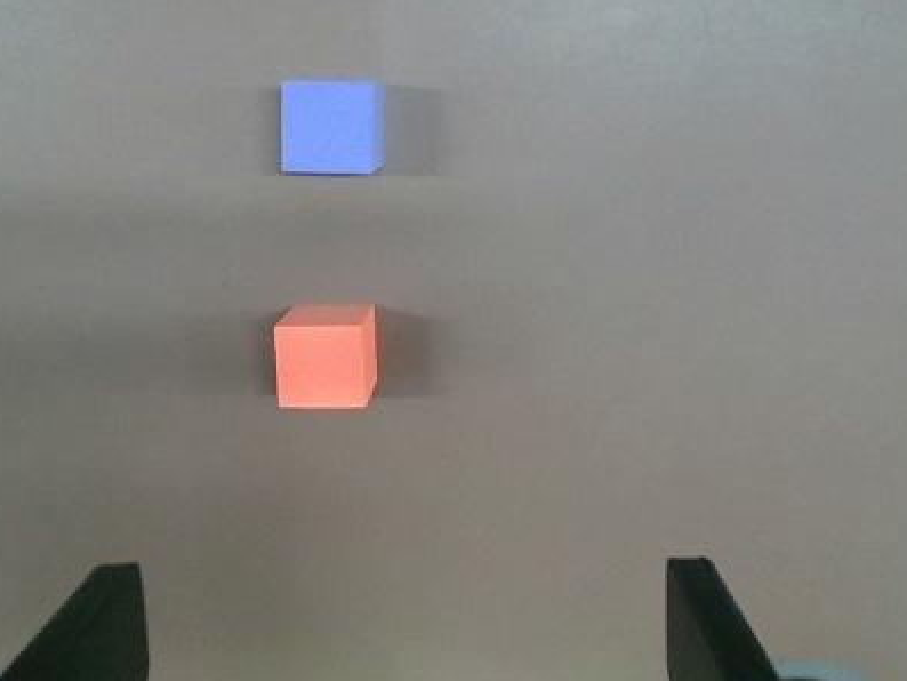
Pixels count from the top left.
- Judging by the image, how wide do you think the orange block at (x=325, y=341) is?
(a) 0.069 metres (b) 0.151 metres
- (a) 0.069 metres
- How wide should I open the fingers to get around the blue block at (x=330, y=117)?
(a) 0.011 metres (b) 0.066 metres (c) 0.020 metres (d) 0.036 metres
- (b) 0.066 metres
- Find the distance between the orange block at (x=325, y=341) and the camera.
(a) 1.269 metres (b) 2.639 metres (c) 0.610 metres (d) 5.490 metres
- (c) 0.610 metres
